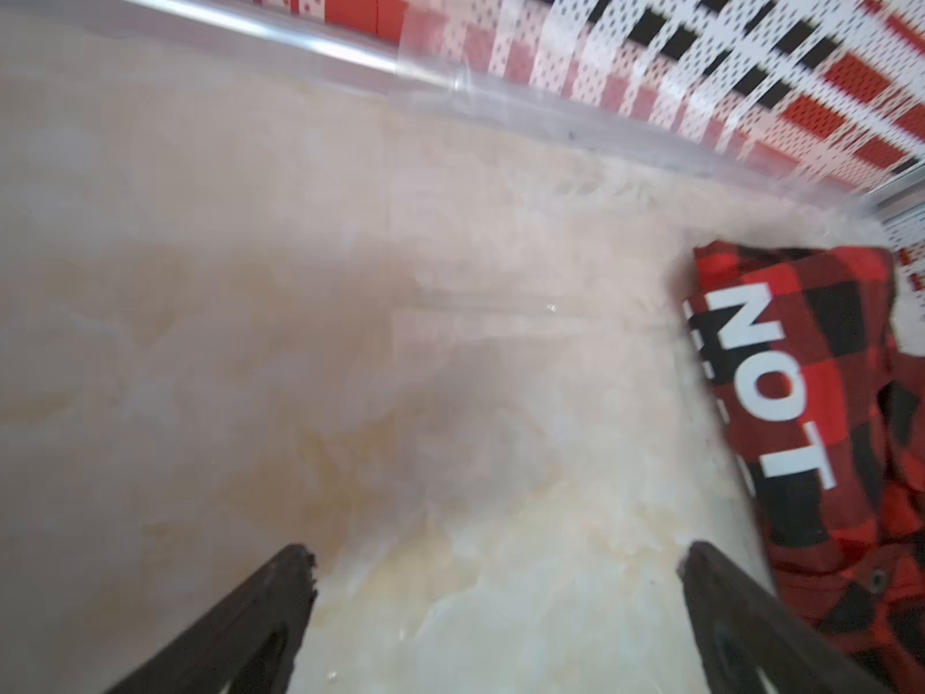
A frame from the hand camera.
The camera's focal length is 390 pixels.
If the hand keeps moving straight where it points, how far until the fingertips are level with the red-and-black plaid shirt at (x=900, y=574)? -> The red-and-black plaid shirt at (x=900, y=574): 6.8 centimeters.
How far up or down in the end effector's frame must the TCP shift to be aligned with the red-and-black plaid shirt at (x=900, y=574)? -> Move 10.7 centimeters down.
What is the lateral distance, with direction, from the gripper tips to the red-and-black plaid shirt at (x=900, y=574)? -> Approximately 21.5 centimeters right.
